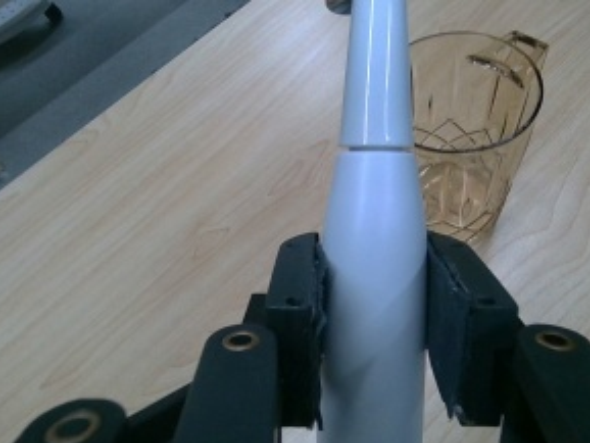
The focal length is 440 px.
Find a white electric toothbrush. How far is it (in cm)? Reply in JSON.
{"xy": [374, 239], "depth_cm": 9.1}
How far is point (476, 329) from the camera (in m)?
0.075
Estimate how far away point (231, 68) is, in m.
0.391
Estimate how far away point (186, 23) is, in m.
1.430
